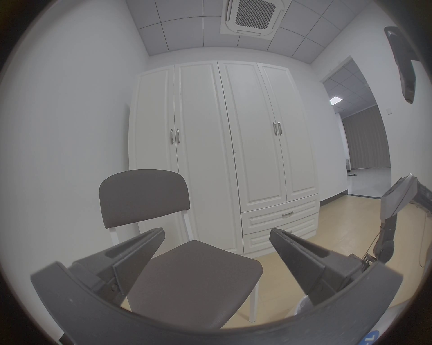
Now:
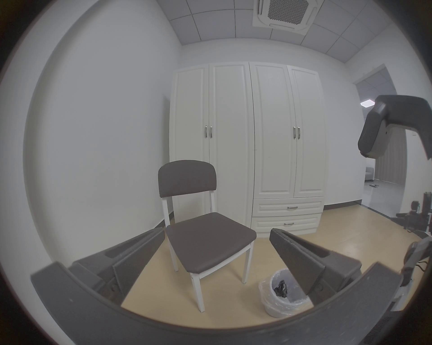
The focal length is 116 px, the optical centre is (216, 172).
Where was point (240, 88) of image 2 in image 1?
[209, 86]
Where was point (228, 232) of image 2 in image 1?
[217, 272]
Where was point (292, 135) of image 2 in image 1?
[273, 132]
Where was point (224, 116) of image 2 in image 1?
[192, 117]
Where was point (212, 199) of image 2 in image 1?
[187, 223]
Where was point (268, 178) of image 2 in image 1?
[254, 184]
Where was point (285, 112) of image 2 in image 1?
[262, 107]
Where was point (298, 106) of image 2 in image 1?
[273, 101]
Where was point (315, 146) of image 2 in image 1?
[298, 140]
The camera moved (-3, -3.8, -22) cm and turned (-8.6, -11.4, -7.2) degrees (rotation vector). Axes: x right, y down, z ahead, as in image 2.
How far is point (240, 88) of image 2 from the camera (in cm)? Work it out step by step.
Same point in image 1: (209, 86)
Lens distortion: too large to triangulate
Depth ~ 91.0 cm
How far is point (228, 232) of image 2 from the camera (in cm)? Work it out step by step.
Same point in image 1: (217, 272)
Lens distortion: too large to triangulate
Depth ~ 55.8 cm
